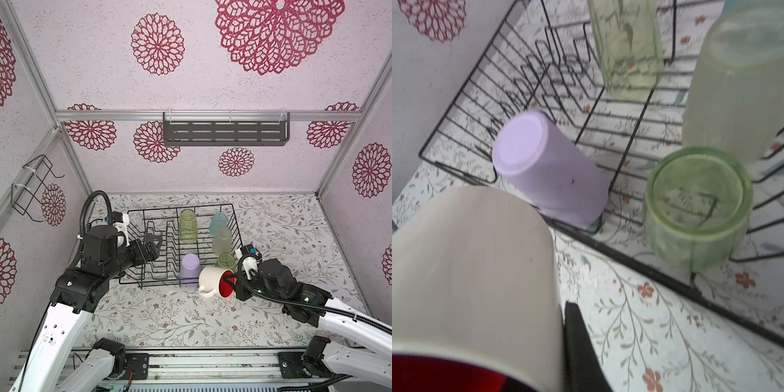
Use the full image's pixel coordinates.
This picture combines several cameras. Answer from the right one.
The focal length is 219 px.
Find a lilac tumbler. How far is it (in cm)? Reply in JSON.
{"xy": [549, 170], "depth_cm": 18.2}
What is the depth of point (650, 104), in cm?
32.5
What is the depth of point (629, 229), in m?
0.27
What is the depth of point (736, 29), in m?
0.15
